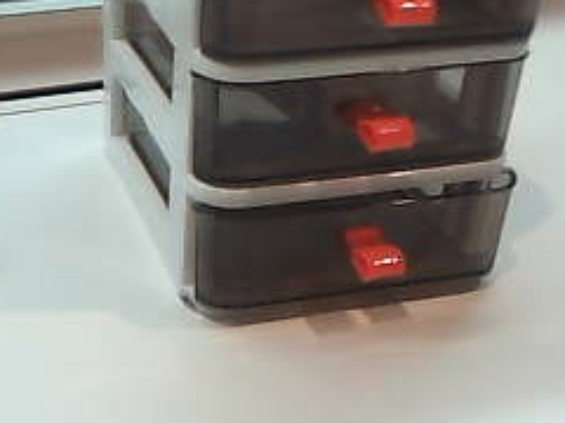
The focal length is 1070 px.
> length the drawer at pixel 436,116 please
approximately 11.9 centimetres
> The drawer at pixel 436,116 is how far from the camera?
approximately 39.3 centimetres
> What width must the gripper clear to close on the drawer at pixel 436,116?
approximately 3.6 centimetres
